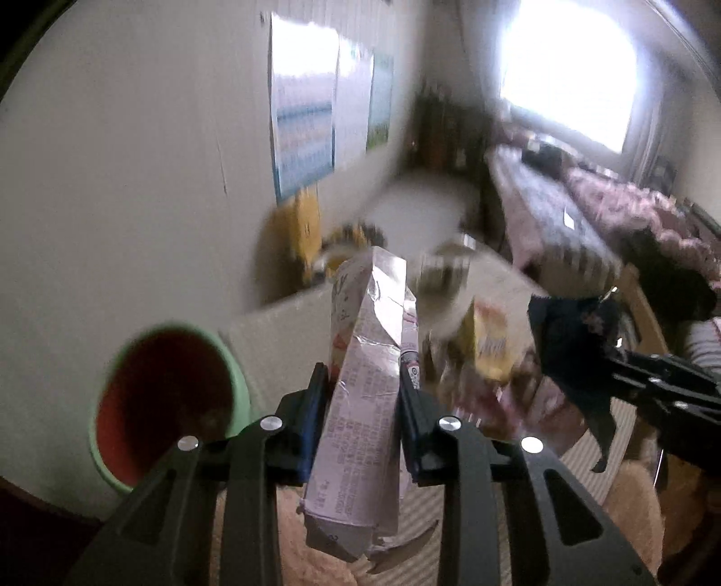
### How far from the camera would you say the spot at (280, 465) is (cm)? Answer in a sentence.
Looking through the camera, the spot at (280, 465) is about 6.5 cm away.

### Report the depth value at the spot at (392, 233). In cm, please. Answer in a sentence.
Seen from the camera, the spot at (392, 233) lies at a depth of 143.8 cm.

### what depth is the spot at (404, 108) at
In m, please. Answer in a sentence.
The estimated depth of the spot at (404, 108) from the camera is 1.673 m.

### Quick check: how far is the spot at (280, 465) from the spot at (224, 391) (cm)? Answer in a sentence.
The actual distance between the spot at (280, 465) and the spot at (224, 391) is close to 31.9 cm.

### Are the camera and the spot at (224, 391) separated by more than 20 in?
No.

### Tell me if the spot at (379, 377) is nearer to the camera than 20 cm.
Yes.

